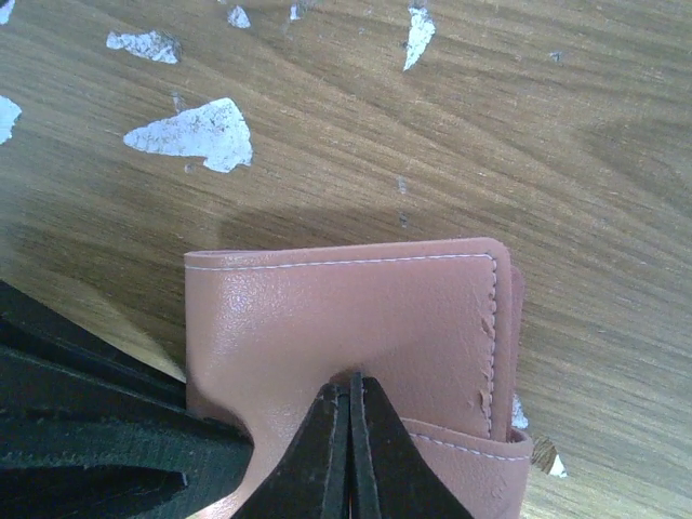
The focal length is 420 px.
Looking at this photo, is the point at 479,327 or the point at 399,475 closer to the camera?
the point at 399,475

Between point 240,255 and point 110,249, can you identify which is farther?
point 110,249

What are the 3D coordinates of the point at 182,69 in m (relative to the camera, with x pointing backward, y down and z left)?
(-0.107, -0.049, 0.042)

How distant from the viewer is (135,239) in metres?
0.113

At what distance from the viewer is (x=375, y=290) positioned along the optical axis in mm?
89

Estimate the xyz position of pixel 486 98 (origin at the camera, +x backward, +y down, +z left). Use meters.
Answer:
(-0.101, -0.039, -0.033)

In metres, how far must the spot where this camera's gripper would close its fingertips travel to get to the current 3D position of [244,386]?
0.025

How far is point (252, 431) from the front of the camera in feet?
0.326

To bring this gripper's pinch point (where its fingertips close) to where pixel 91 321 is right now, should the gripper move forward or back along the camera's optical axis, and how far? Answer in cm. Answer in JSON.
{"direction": "forward", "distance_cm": 2.1}

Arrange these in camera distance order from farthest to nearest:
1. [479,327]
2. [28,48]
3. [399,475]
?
[28,48]
[479,327]
[399,475]

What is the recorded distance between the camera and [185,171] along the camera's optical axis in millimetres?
110

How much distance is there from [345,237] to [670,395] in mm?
91

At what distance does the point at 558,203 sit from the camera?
0.102 metres

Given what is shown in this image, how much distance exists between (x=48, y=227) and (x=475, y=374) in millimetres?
117

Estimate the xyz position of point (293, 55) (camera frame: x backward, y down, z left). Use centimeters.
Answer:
(-10.4, -5.1, 1.3)

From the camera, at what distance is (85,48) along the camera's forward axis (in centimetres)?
10.9

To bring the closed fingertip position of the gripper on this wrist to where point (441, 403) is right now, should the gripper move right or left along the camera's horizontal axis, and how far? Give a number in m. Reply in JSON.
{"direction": "right", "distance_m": 0.020}

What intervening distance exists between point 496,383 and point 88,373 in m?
0.086

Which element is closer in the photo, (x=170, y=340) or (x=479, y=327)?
(x=479, y=327)

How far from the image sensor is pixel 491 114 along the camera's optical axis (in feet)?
0.333

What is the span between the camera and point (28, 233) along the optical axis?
11.5 centimetres

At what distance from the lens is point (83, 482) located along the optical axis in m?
0.093

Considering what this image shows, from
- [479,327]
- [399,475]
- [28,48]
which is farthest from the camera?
[28,48]

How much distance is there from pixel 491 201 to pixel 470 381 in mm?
44

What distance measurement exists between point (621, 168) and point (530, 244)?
0.028 metres

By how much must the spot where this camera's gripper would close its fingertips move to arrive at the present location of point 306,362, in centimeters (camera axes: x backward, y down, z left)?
(0.2, -1.0, 1.0)

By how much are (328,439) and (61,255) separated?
9.5cm
